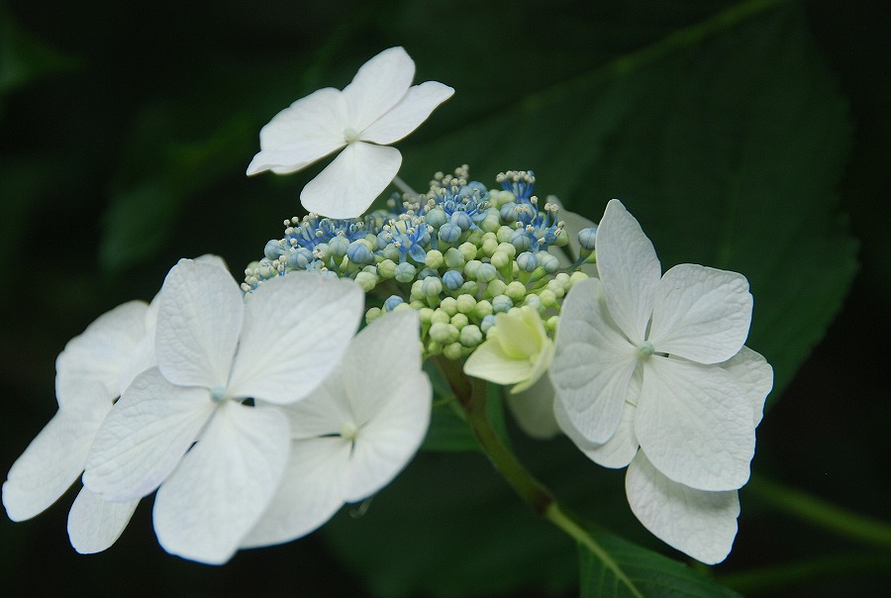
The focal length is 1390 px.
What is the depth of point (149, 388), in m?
0.212
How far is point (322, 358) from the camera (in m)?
0.203
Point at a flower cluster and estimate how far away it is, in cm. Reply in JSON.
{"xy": [431, 291], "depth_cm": 22.2}
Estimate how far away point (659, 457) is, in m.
0.214
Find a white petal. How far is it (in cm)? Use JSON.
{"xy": [590, 363], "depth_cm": 21.1}
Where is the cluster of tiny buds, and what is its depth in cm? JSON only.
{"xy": [441, 257], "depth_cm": 22.6}
